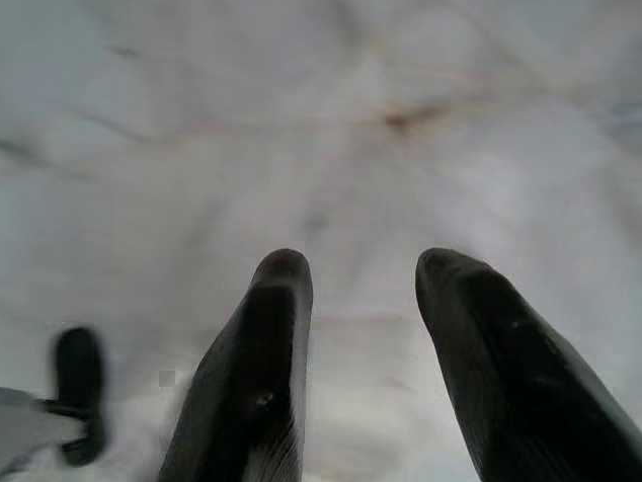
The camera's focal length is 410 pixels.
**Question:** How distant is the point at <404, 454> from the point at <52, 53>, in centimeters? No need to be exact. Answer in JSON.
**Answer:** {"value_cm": 106}

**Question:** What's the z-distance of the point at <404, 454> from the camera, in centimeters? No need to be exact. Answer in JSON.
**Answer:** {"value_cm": 69}

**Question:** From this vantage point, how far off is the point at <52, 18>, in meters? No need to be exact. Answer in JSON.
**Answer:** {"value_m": 0.88}

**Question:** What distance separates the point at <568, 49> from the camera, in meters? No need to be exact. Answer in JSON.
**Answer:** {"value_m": 0.85}

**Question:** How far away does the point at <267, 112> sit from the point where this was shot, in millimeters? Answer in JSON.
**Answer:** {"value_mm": 843}

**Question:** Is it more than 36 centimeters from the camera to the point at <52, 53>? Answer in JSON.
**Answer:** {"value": true}

